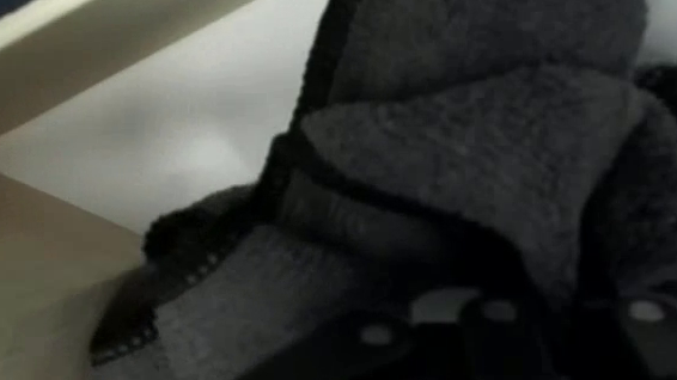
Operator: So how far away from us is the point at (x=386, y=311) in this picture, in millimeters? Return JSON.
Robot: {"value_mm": 139}
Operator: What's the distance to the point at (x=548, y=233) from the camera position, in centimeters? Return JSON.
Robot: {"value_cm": 13.5}
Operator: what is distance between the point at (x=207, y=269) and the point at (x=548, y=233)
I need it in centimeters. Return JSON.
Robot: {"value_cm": 5.6}
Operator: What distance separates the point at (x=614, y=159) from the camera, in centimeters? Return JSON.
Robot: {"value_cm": 14.5}
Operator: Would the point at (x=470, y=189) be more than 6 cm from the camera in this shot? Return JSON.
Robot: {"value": true}
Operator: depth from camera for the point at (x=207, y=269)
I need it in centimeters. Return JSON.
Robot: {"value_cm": 14.6}
